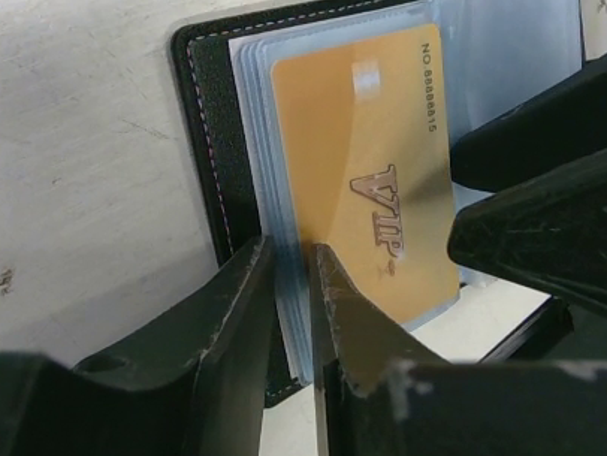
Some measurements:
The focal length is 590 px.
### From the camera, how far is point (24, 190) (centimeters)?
12.0 cm

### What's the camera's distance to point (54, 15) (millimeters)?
115 mm

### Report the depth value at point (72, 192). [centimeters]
12.5 cm

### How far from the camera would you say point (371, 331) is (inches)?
3.5 in

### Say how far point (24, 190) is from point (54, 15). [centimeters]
3.6 cm

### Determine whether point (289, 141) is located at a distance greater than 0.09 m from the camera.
Yes

